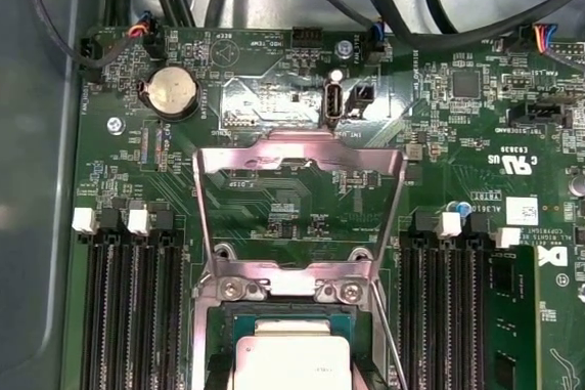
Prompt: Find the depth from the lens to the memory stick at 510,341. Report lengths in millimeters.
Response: 141 millimeters

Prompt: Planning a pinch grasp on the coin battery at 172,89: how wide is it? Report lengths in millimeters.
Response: 23 millimeters

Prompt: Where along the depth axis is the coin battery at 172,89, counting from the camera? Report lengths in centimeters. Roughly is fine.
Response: 16 centimeters

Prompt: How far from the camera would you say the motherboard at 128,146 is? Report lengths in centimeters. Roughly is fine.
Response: 17 centimeters

